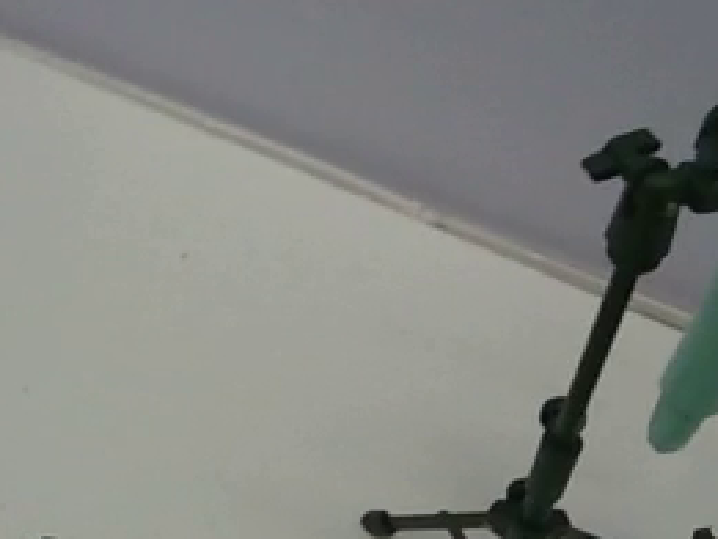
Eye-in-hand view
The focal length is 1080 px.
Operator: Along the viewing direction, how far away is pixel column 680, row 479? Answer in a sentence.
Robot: Measured from the camera, pixel column 680, row 479 is 0.659 m away.
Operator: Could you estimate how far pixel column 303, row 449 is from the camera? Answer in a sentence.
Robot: Seen from the camera, pixel column 303, row 449 lies at a depth of 0.660 m.
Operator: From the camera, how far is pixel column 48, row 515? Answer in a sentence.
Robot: Pixel column 48, row 515 appears at a camera distance of 0.616 m.
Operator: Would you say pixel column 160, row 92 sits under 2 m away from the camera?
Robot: Yes.
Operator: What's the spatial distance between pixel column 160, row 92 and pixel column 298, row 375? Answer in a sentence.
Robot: Going straight from pixel column 160, row 92 to pixel column 298, row 375 covers 0.308 m.
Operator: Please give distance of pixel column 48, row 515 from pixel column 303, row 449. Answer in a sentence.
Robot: Measured in 3D, the distance from pixel column 48, row 515 to pixel column 303, row 449 is 0.154 m.
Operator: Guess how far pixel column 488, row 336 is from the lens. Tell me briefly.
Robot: The scene depth at pixel column 488, row 336 is 0.736 m.
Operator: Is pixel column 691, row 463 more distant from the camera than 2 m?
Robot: No.
